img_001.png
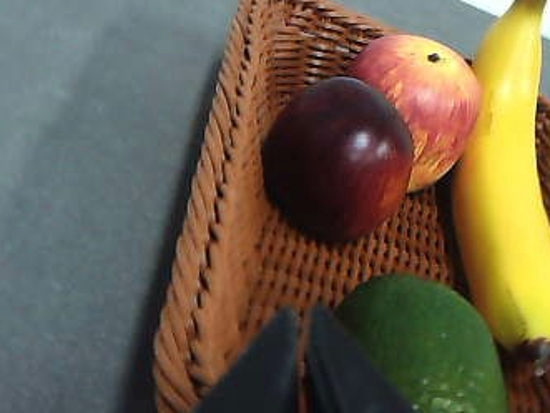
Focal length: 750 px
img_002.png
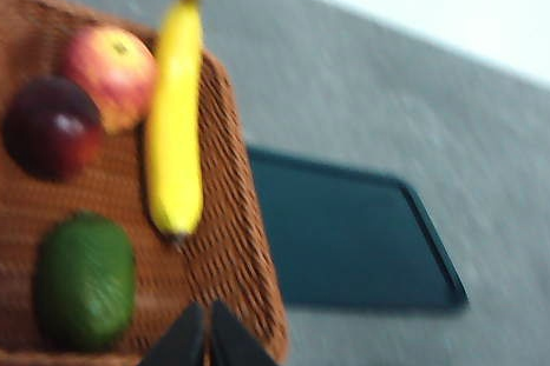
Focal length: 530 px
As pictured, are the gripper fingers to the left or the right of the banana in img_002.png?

right

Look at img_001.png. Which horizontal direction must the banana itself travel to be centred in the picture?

left

